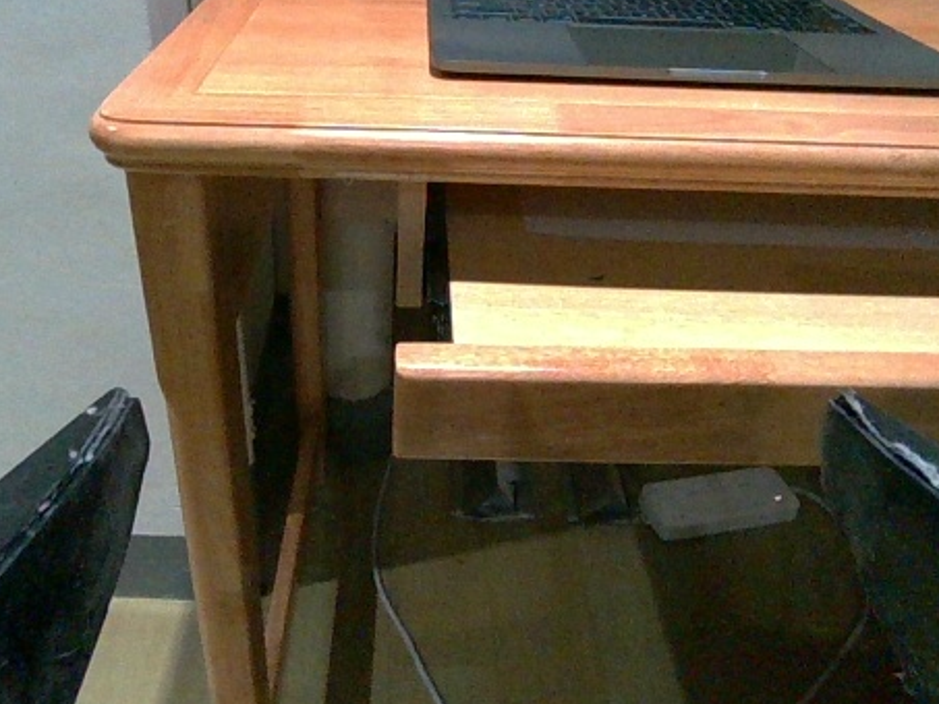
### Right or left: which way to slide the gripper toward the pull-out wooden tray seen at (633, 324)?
With respect to the fingers, the pull-out wooden tray seen at (633, 324) is located on the right.

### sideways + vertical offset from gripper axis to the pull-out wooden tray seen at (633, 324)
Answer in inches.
The sideways and vertical offset from the gripper's axis to the pull-out wooden tray seen at (633, 324) is 3.7 in to the right and 6.1 in down.

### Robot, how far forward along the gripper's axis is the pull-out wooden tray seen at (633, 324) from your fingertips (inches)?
To be level with the pull-out wooden tray seen at (633, 324), the gripper must still advance 9.5 in.

